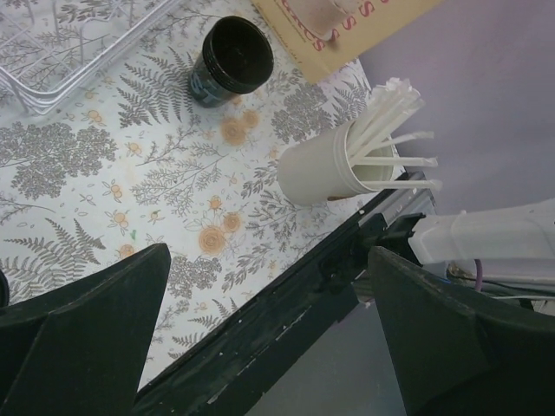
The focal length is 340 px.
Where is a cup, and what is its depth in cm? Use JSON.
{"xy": [234, 64], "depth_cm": 48.1}
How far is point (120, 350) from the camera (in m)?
0.104
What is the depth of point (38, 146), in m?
0.384
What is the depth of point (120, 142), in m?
0.435
